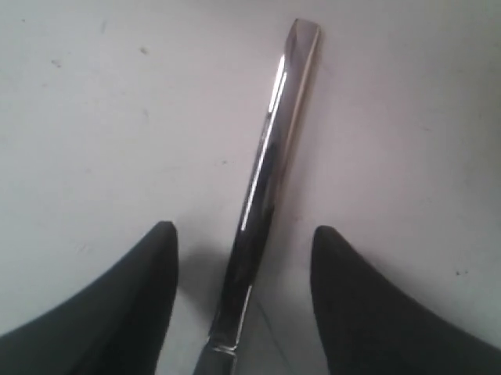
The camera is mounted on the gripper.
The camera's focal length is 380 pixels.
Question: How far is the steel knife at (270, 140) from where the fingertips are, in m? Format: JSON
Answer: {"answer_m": 0.046}

